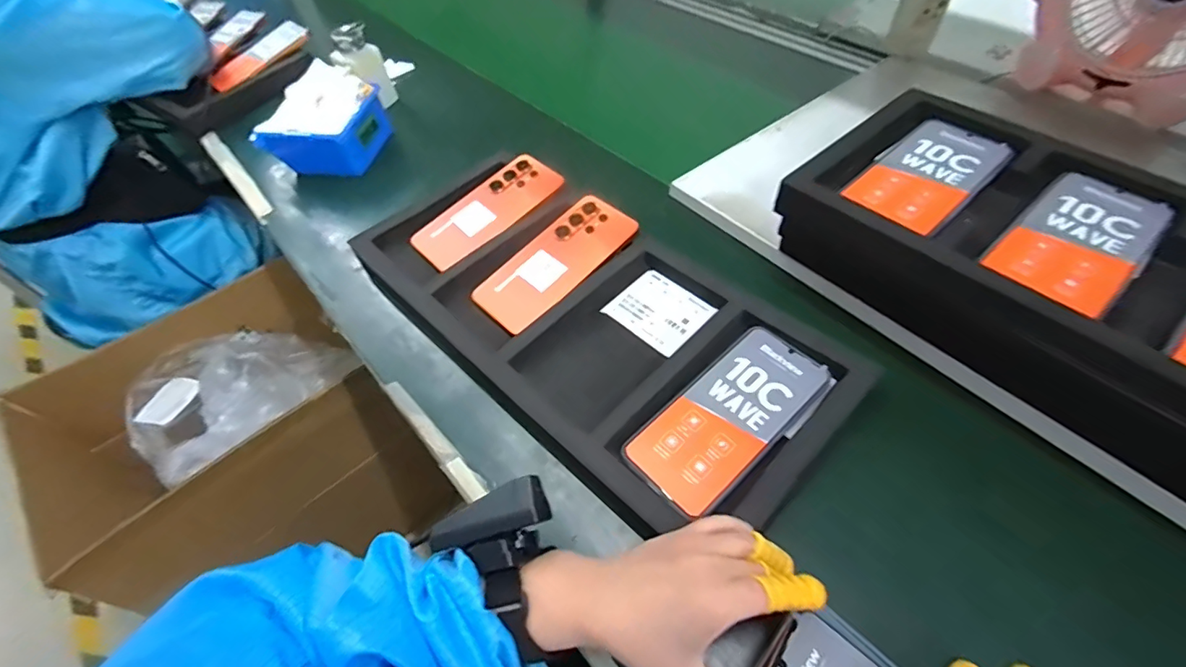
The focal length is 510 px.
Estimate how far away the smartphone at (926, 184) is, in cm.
43.6
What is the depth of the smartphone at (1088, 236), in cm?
38.0
